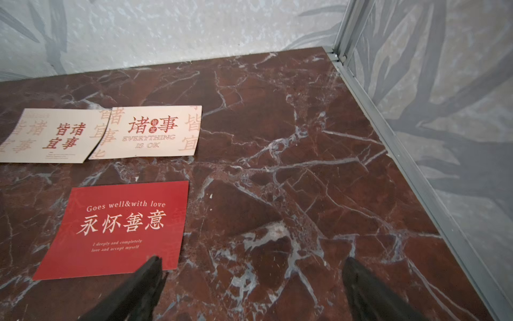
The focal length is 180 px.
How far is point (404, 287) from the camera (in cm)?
17.5
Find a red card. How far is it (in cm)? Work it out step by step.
Location: (123, 223)
Edges: (107, 185), (113, 274)
Apparent span = √((113 − 107)² + (274 − 185)²) = 89 px
True span ≈ 9.8 cm
Distance = focal length × true span / apparent span = 180 × 9.8 / 89 = 19.8 cm
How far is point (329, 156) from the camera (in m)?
0.250
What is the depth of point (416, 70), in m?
0.278
